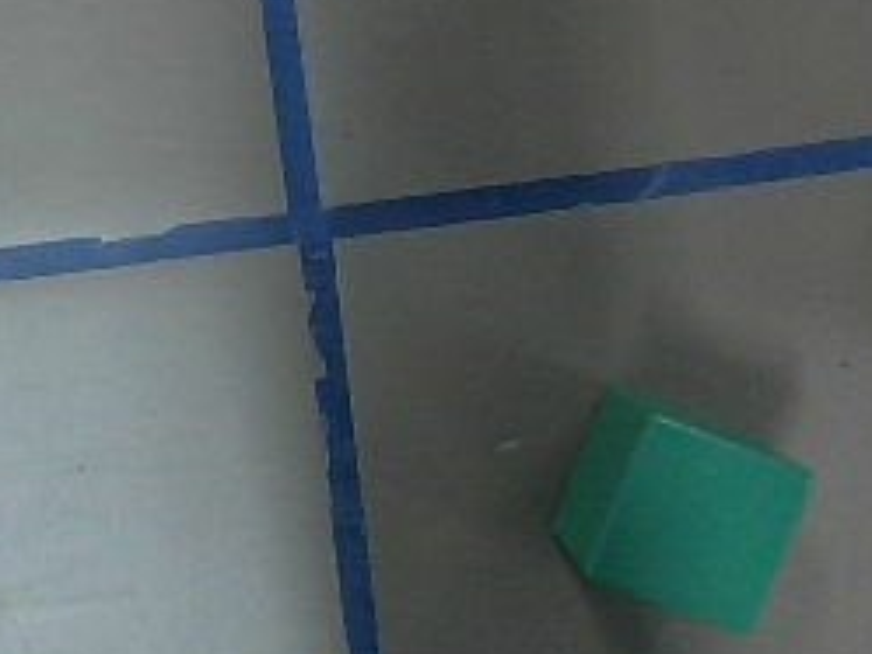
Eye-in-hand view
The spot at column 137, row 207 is 0.0 centimeters above the table.
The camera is 48.4 centimeters above the table.
